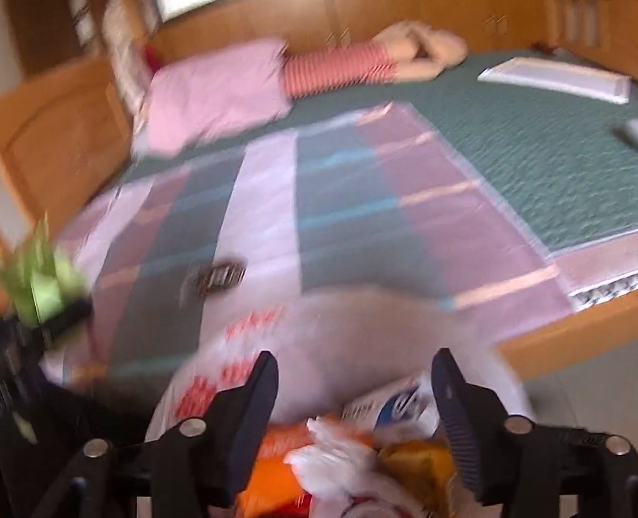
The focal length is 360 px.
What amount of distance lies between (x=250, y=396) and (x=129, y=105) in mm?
1463

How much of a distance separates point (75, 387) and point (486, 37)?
1.90 meters

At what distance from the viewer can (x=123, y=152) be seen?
1.12 m

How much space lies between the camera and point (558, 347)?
31.4cm

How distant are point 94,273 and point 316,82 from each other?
94.4cm

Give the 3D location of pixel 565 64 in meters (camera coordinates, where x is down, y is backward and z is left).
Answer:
(-0.815, -1.024, -0.969)

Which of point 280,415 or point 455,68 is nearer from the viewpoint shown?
point 280,415

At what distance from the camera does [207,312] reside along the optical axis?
0.43m

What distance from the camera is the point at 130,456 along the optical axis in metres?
0.07

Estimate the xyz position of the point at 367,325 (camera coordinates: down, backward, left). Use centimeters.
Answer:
(5.3, -27.8, -3.8)

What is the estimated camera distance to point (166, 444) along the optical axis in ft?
0.24

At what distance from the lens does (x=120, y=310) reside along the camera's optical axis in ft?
1.59

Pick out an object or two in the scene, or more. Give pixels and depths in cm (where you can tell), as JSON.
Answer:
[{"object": "small dark wrapper", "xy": [216, 276], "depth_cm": 48.0}, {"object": "green paper", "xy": [40, 281]}, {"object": "trash", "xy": [352, 477], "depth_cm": 21.6}]

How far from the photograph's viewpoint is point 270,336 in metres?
0.30

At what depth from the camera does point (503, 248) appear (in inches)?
14.92

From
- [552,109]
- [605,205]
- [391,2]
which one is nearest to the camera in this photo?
[605,205]

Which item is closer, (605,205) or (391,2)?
(605,205)

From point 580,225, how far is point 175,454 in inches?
19.22
